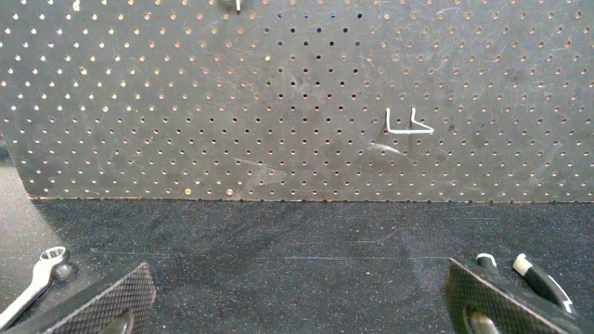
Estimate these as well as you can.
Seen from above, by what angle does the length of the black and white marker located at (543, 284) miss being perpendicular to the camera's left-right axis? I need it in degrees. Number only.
9
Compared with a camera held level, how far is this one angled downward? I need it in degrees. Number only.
31
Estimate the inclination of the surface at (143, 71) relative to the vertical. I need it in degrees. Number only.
7
